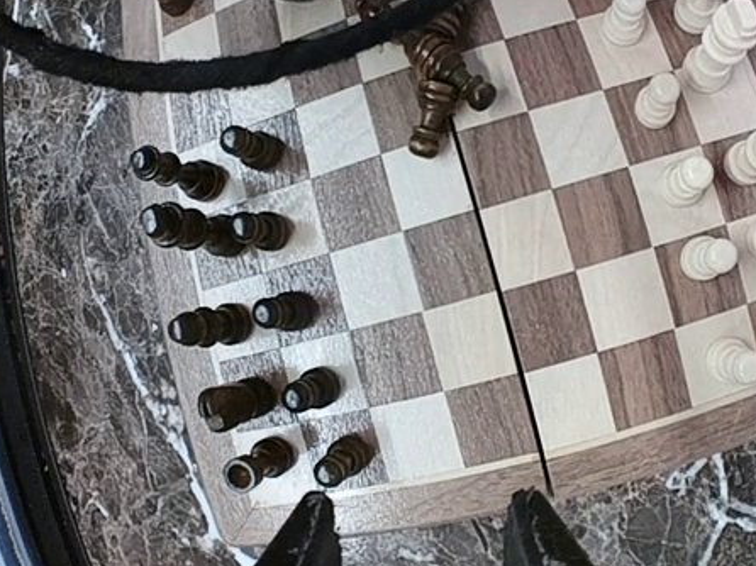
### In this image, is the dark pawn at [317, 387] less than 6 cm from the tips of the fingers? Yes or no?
No.

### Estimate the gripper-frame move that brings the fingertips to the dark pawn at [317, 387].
3.8 cm left / 5.3 cm down / 9.5 cm forward.

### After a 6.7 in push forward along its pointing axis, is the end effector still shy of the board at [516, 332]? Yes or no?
No.

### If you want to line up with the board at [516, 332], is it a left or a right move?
right

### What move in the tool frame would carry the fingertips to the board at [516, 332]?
3.4 cm right / 3.6 cm down / 10.5 cm forward.

